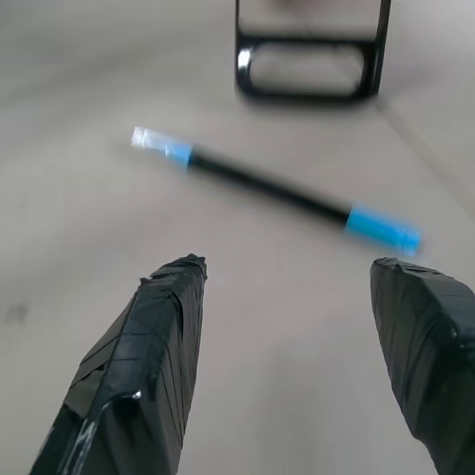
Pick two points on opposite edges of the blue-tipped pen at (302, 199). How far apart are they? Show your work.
Real size ~ 15.2 cm
Edge pixels: (133, 136), (420, 244)
Size in the image = sqrt((420 - 133)**2 + (244 - 136)**2) = 307 px
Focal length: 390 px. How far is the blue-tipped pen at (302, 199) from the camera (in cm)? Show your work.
Depth = focal length * real size / size in the image = 390 * 15.2 / 307 = 19.3 cm
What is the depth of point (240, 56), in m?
0.223
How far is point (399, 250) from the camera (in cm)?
17.3
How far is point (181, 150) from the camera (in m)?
0.198
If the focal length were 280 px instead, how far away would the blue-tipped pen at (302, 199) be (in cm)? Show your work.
Depth = focal length * real size / size in the image = 280 * 15.2 / 307 = 13.9 cm
